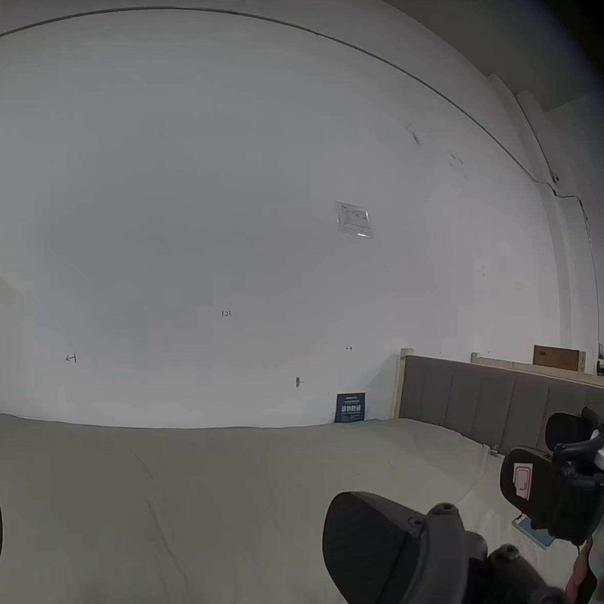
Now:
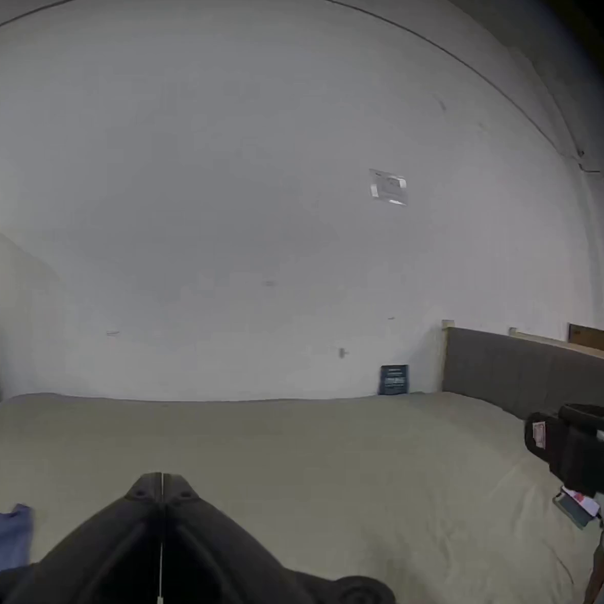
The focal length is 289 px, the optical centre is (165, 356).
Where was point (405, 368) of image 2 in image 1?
[362, 396]
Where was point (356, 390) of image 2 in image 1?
[312, 418]
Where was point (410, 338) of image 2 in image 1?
[368, 367]
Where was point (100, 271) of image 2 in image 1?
[62, 296]
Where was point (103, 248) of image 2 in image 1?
[65, 273]
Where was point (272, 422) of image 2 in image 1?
[224, 451]
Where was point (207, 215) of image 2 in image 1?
[169, 244]
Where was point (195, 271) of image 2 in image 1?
[154, 299]
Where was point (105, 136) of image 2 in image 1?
[76, 161]
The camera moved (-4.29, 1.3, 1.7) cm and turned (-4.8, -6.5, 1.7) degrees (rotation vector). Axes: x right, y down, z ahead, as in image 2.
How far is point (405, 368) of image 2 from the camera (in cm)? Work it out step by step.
Same point in image 1: (362, 396)
Lens distortion: too large to triangulate
Estimated depth ≈ 105.7 cm
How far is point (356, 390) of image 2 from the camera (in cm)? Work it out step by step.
Same point in image 1: (312, 418)
Lens distortion: too large to triangulate
Estimated depth ≈ 110.7 cm
